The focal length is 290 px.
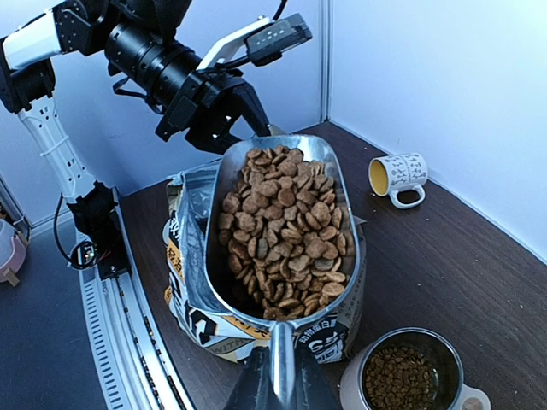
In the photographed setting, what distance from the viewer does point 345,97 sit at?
880 millimetres

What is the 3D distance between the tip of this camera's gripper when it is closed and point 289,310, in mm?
19

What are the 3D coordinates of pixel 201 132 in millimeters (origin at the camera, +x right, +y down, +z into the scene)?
(-67, -62, 243)

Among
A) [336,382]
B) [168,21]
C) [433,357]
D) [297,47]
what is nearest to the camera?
[168,21]

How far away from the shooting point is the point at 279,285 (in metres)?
0.112

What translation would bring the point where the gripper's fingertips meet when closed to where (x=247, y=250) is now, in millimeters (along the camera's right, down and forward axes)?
(-14, -34, 29)

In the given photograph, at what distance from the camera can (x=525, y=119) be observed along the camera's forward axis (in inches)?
16.91

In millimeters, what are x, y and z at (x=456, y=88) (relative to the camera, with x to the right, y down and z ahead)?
(415, -266, 548)

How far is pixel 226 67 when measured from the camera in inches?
9.03

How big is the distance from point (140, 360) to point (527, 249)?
80.4cm

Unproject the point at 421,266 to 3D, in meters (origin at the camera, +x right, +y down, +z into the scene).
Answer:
(0.269, 0.119, 0.488)

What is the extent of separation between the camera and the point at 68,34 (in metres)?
0.202

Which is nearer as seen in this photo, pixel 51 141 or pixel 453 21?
pixel 51 141

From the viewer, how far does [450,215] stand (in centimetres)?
58.5

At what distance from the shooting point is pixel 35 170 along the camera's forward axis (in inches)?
21.63

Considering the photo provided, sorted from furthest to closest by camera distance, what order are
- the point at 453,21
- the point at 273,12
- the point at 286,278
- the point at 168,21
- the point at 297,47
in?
the point at 297,47 > the point at 273,12 > the point at 453,21 > the point at 168,21 > the point at 286,278

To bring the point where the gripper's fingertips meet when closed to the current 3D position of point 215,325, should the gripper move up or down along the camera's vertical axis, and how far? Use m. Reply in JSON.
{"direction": "down", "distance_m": 0.040}

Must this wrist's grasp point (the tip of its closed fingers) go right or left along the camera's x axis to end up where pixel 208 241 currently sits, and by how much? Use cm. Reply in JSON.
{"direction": "left", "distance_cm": 3.0}

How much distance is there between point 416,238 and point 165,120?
0.514m

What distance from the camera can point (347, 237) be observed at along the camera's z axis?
114 mm

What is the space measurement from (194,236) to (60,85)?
0.604m

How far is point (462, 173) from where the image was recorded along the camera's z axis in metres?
0.616

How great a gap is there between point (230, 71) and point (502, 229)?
675 millimetres

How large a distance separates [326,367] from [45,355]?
0.483 metres

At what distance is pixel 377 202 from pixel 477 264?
263 millimetres

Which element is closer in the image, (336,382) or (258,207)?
(258,207)

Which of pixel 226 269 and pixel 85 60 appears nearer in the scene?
pixel 226 269
